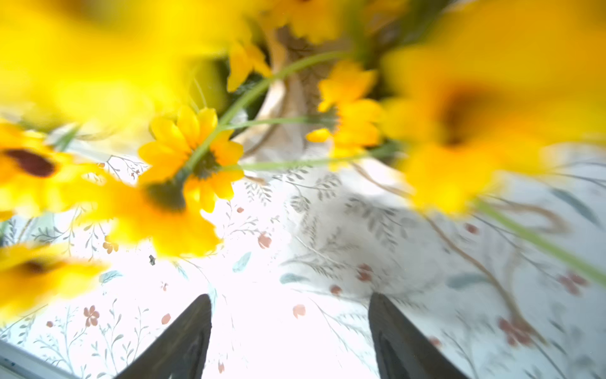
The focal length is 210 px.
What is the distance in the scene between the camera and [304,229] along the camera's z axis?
0.173m

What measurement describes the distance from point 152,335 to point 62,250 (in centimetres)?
13.1

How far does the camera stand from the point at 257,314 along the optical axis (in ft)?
0.564

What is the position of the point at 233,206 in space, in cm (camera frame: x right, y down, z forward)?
(-5.3, 1.7, 18.7)

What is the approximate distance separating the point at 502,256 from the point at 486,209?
31 mm

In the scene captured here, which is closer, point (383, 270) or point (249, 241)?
point (383, 270)

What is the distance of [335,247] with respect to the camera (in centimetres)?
16.7

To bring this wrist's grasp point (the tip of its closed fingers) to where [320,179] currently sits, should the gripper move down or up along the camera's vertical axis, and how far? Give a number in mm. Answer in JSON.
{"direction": "up", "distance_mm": 55}

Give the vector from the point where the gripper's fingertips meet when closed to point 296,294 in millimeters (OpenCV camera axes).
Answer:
(2, 30, 73)

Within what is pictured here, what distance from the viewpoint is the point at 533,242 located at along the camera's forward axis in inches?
5.68

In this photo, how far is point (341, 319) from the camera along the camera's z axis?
160 mm

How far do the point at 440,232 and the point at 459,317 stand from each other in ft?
0.179

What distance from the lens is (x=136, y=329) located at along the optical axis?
19.0 centimetres

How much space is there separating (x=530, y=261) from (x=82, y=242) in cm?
37.7

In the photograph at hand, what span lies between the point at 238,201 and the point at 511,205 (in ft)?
0.675

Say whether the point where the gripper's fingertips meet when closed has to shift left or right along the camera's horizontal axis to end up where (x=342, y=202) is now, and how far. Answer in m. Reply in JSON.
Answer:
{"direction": "right", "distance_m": 0.039}

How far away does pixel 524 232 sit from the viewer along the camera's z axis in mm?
146

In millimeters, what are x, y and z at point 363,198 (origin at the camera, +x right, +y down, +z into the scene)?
(55, 9, 168)

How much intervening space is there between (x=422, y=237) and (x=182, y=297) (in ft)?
0.664

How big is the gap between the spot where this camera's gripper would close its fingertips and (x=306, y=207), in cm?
8.7

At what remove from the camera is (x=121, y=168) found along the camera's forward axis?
21.2 centimetres

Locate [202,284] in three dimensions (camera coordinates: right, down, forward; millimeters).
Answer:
(-79, 79, 183)

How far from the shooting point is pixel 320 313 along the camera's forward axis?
164mm
